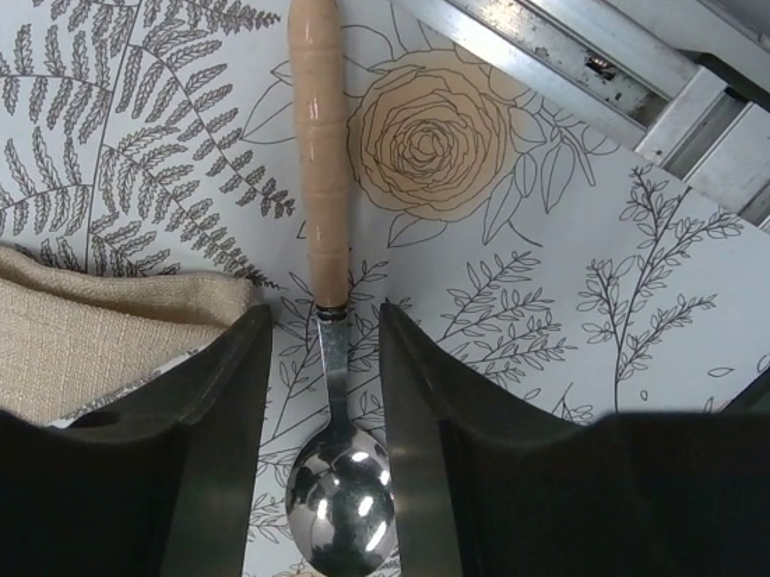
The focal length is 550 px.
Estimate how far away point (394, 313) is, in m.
0.136
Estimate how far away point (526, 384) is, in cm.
16.2
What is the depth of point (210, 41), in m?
0.123
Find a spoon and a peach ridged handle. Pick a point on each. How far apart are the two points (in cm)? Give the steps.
Spoon: at (338, 500), depth ~ 16.4 cm
Peach ridged handle: at (315, 24), depth ~ 11.4 cm
Difference across the image ~ 12.3 cm
Depth difference = 16.4 - 11.4 = 5.0 cm
Total distance = sqrt(difference across the image**2 + depth difference**2) = sqrt(12.3**2 + 5.0**2) = 13.3 cm
